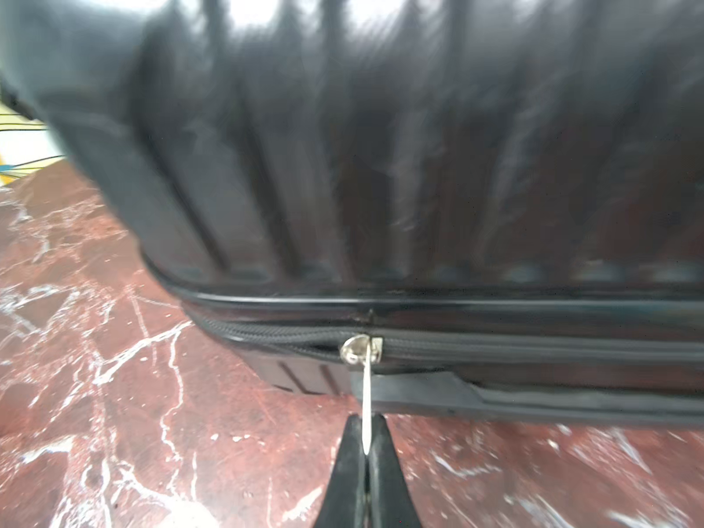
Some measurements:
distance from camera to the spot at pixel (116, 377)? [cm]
23.5 centimetres.
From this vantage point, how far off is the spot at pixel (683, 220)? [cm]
6.6 centimetres.
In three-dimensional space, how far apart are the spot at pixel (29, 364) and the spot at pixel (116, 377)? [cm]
8.1 centimetres.
